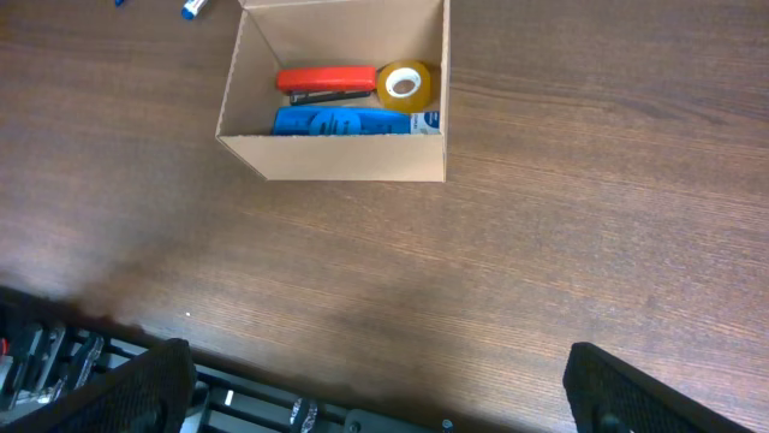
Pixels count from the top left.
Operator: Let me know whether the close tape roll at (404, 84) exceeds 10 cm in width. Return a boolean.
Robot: False
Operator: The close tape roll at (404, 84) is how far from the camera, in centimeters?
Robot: Roughly 41.9 cm
